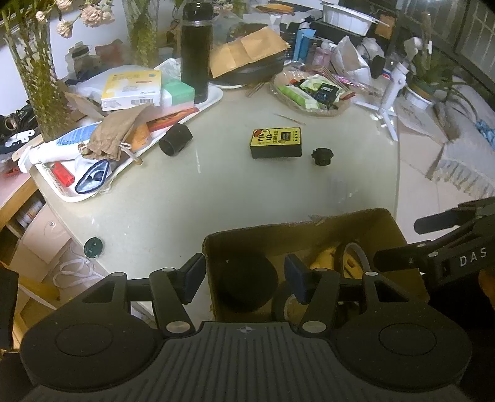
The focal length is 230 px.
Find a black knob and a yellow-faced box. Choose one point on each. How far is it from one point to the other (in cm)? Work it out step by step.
Black knob: pixel (322, 156), depth ≈ 38.5 cm
Yellow-faced box: pixel (275, 143), depth ≈ 37.0 cm
Difference across the image ≈ 8.8 cm
Depth difference = 38.5 - 37.0 = 1.5 cm
Total distance = √(difference across the image² + depth difference²) = √(8.8² + 1.5²) = 8.9 cm
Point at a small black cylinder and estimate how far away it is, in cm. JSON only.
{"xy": [175, 141], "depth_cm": 35.9}
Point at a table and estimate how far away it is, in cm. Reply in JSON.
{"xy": [186, 201], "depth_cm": 33.1}
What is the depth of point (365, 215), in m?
0.261
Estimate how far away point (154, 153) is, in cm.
38.4
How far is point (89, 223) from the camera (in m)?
0.286
